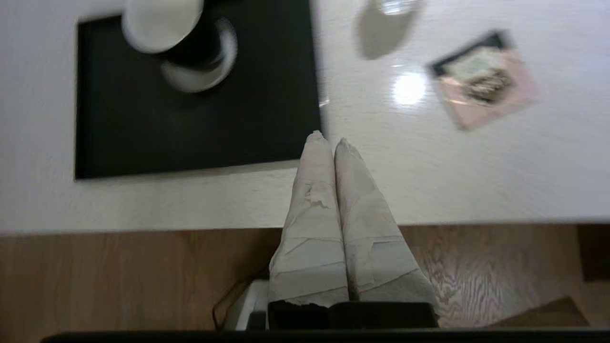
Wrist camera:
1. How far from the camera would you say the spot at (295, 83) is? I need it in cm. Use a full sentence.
The distance between the lens and the spot at (295, 83) is 39.1 cm.
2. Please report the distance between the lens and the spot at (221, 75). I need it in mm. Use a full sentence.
The distance between the lens and the spot at (221, 75) is 404 mm.
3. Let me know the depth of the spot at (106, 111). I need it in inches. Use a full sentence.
In this image, the depth of the spot at (106, 111) is roughly 17.5 in.
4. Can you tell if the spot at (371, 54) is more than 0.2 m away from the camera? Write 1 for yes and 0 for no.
1
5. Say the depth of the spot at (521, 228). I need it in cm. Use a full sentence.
The z-distance from the camera to the spot at (521, 228) is 100.2 cm.
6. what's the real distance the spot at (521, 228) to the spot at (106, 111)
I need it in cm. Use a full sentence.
In the real scene, the spot at (521, 228) and the spot at (106, 111) are separated by 117.4 cm, point to point.
